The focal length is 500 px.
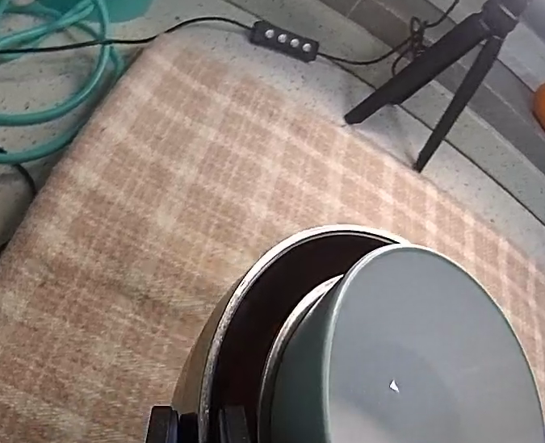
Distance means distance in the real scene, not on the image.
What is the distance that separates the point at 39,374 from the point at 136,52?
25.3 cm

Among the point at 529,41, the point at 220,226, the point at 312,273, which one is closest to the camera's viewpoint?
the point at 312,273

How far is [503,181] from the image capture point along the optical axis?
1.878 feet

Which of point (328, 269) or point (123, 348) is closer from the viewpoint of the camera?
point (328, 269)

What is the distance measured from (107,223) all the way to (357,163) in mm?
208

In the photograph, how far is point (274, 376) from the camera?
0.119 m

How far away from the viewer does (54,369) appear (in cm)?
19.7

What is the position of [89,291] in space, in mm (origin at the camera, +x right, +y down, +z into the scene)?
(-87, 33, 224)

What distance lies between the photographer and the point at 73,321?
21.3 centimetres

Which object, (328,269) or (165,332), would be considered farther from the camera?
(165,332)

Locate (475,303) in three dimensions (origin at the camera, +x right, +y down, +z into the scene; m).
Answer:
(0.071, 0.026, 0.160)

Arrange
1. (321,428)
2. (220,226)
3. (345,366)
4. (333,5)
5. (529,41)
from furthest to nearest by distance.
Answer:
(529,41)
(333,5)
(220,226)
(345,366)
(321,428)

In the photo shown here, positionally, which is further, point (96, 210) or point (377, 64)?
point (377, 64)

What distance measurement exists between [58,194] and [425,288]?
0.177 m

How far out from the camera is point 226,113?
336 millimetres

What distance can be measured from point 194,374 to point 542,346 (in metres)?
0.391

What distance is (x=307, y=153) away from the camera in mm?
357

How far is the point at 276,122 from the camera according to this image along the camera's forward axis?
1.178 ft

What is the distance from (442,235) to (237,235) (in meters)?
0.196

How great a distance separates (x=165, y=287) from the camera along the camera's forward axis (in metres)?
0.243

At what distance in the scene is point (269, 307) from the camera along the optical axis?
145mm

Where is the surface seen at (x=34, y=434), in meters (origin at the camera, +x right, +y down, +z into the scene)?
(-0.099, 0.088, 0.177)

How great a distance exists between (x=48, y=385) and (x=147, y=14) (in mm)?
340
